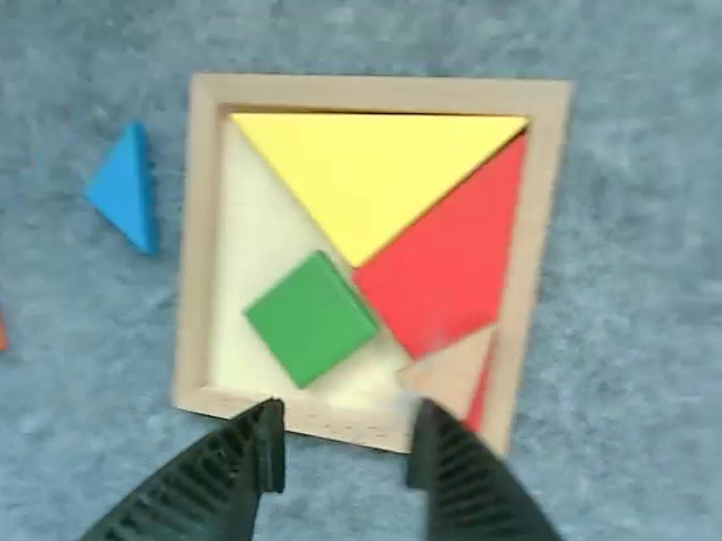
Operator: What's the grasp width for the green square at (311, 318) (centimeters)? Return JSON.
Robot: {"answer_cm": 3.7}
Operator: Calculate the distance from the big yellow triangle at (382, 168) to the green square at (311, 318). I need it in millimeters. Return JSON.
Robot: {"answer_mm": 54}
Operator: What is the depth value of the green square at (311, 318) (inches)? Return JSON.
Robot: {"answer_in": 7.7}
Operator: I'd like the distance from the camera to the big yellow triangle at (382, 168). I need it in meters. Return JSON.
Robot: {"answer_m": 0.184}
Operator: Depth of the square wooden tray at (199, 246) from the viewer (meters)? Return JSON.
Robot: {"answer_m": 0.208}
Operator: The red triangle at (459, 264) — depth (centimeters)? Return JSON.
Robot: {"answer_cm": 18.3}
